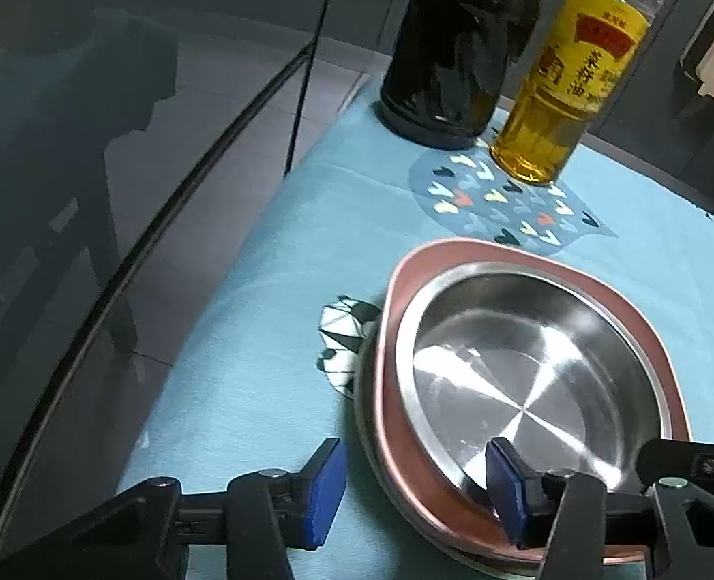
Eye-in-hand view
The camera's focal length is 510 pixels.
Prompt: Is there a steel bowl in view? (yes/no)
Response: yes

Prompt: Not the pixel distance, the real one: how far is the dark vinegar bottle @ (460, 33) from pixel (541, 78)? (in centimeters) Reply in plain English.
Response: Roughly 5.9 centimetres in a straight line.

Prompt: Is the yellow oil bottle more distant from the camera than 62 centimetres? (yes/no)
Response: no

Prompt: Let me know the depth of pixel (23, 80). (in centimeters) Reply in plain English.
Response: Somewhere near 17.0 centimetres.

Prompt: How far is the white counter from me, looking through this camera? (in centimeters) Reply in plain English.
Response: I can't spot any white counter.

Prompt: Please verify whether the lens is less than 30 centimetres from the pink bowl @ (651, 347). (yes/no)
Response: yes

